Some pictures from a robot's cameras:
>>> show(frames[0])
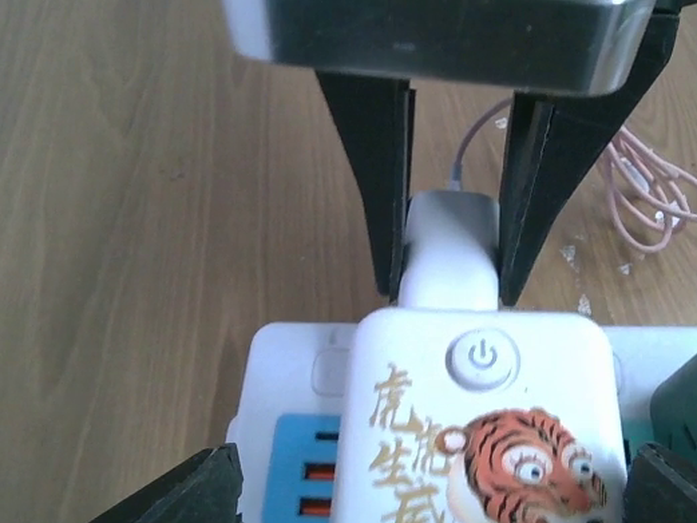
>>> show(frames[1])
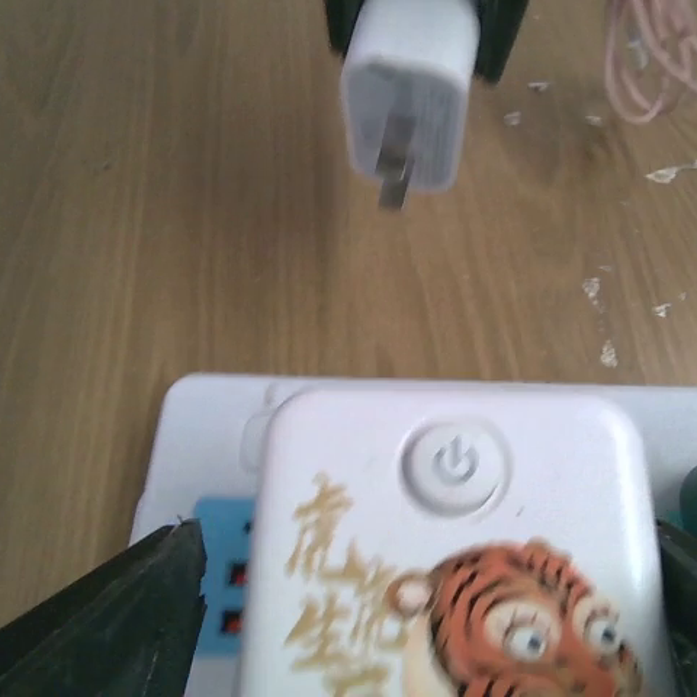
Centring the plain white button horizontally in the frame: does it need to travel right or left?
left
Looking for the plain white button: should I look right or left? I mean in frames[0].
right
